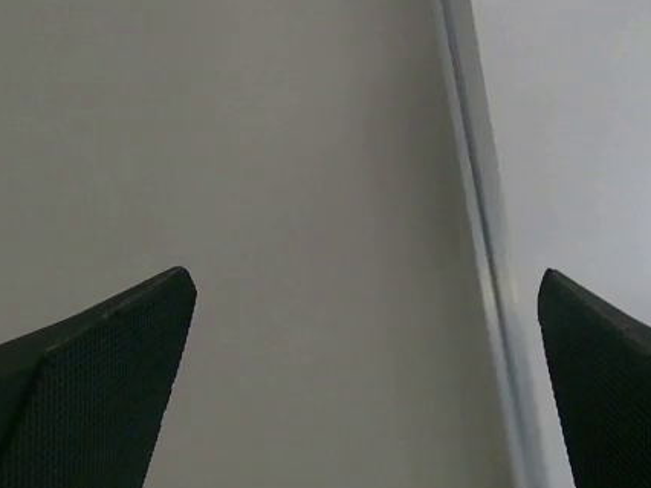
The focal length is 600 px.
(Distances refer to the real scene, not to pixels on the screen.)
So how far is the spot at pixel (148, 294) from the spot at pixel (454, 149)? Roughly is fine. 38 cm
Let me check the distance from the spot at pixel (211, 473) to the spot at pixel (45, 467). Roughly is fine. 25 cm
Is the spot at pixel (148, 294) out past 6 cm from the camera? Yes
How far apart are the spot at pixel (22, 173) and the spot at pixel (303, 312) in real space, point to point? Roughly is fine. 17 cm
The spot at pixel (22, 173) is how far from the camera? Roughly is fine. 30 cm
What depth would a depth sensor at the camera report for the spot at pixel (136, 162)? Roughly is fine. 33 cm
